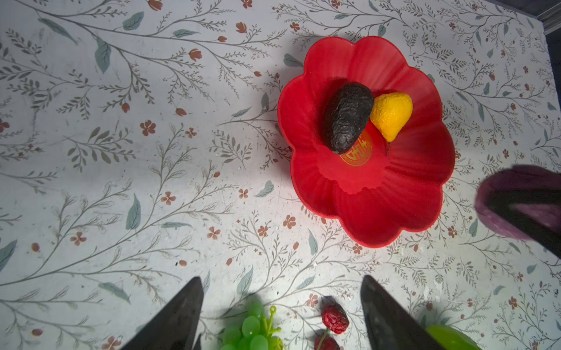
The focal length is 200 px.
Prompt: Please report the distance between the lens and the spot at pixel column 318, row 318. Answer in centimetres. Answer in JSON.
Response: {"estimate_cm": 24.8}

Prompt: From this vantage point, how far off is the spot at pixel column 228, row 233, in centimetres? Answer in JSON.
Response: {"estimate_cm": 23.3}

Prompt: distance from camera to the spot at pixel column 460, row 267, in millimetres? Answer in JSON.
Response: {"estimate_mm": 316}

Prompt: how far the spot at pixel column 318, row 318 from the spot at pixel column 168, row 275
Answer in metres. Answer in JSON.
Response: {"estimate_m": 0.185}

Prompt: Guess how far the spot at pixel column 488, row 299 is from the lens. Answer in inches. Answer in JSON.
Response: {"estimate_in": 12.7}

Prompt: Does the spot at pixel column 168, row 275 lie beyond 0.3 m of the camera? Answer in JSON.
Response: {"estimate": false}

